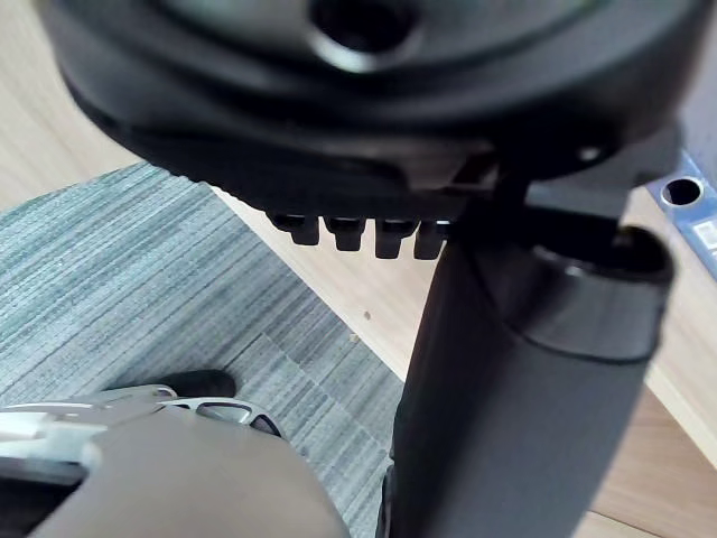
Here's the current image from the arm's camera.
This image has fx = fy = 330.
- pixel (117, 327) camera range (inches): 20.2
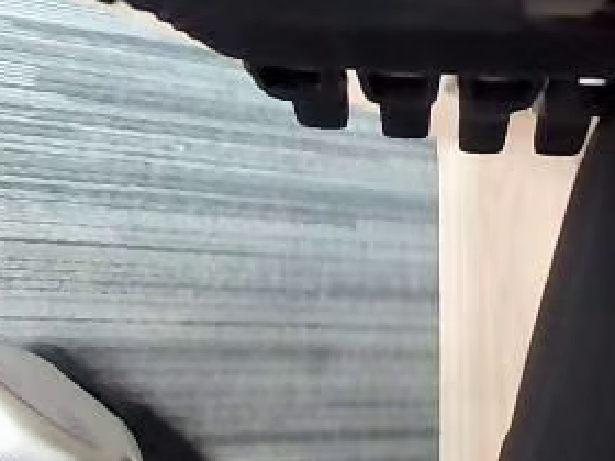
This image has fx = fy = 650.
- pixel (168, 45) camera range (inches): 25.9
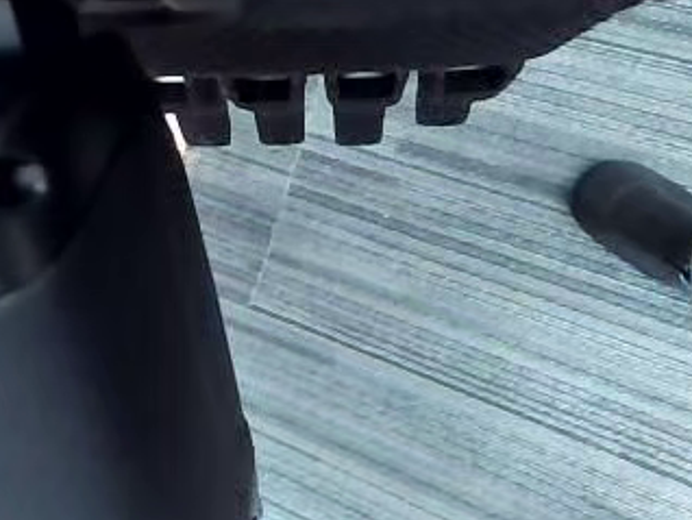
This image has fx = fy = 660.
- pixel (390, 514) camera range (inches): 25.5
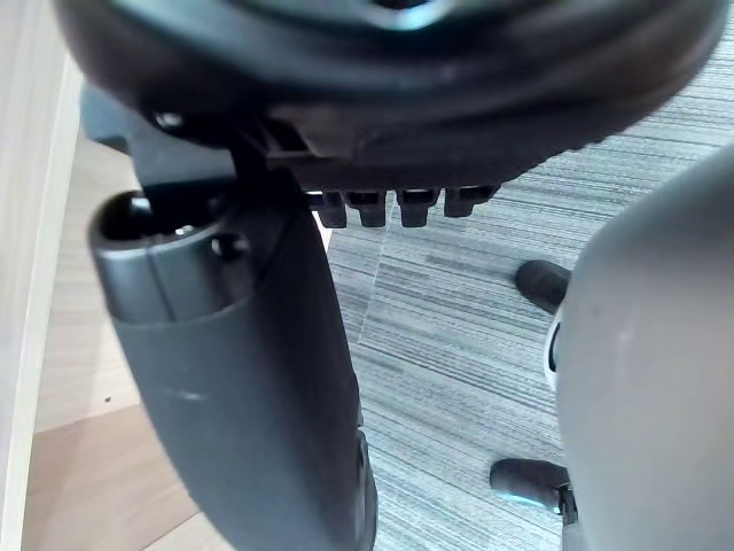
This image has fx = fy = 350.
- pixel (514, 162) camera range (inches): 2.6
